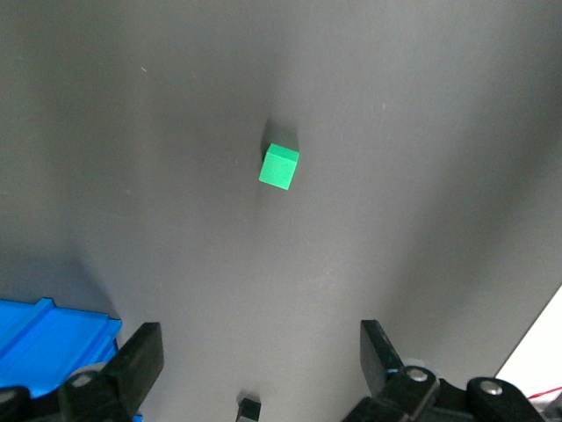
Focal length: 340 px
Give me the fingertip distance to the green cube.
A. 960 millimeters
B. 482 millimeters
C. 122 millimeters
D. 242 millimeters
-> D
